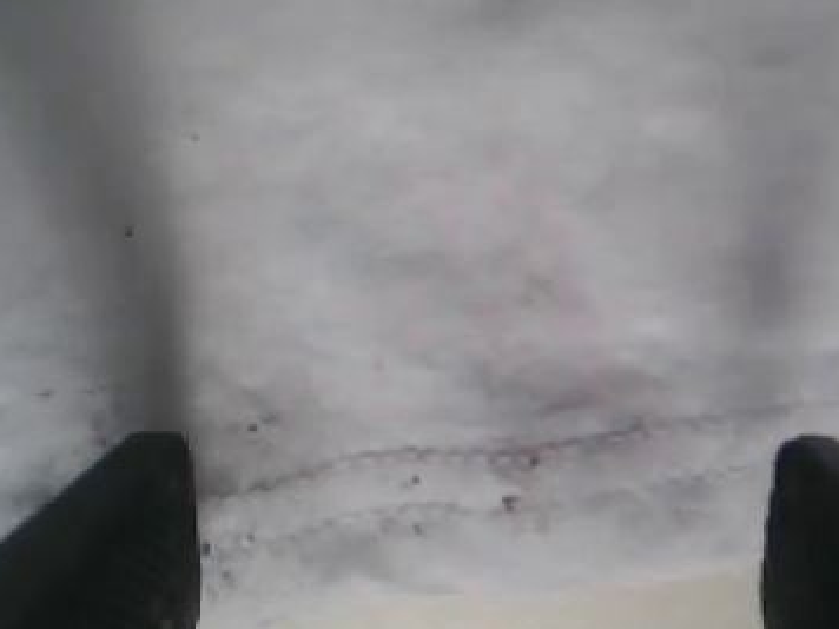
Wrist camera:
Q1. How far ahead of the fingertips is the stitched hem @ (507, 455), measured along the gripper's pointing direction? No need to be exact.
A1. 2 cm.

